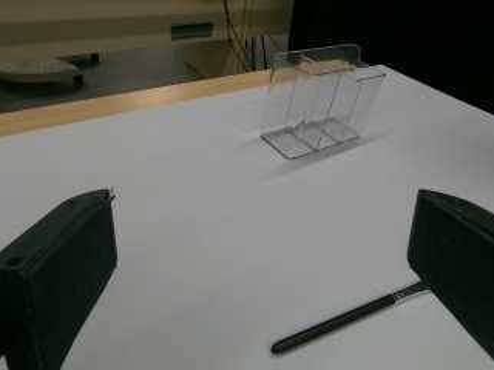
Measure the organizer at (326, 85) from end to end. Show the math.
Actual span ~ 12.4 cm
Edges: (316, 150), (331, 46)
Span in the image = sqrt((331 - 316)**2 + (150 - 46)**2) = 105 px
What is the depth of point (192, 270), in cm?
25.5
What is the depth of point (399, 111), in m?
0.509
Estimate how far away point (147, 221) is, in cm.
29.0
